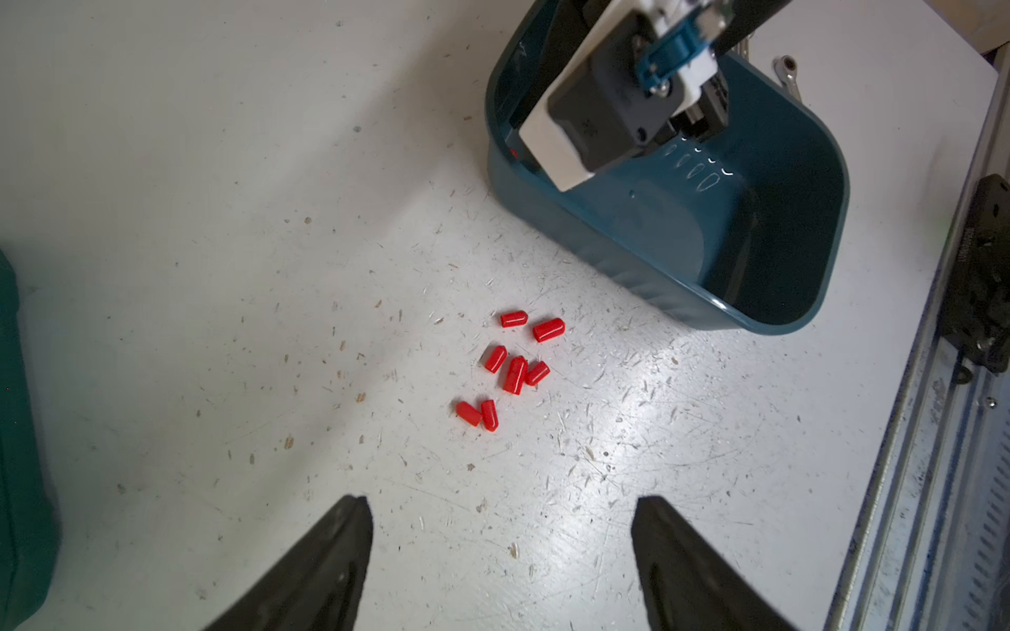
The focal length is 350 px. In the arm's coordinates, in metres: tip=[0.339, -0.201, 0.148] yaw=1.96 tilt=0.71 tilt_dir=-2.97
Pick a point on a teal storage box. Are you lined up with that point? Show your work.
Teal storage box: at (710, 224)
Spot straight below the gripper: (464, 444)
Error right in the image ≈ 0.199 m
Error up in the image ≈ 0.157 m
Image right, in the arm's axes = (cos(yaw), sin(yaw)) = (cos(1.96), sin(1.96)) = (-0.379, 0.925)
Image up, in the arm's axes = (-sin(yaw), cos(yaw)) = (-0.925, -0.379)
Move = error right · image right + error up · image up = 0.199 · (-0.379, 0.925) + 0.157 · (-0.925, -0.379) = (-0.221, 0.125) m
Goal = tip + move = (0.339, -0.201) + (-0.221, 0.125) = (0.118, -0.076) m
Distance to move = √((-0.221)² + 0.125²) = 0.254 m
Lined up (within 0.02 m)? 0.254 ≥ 0.02, so no
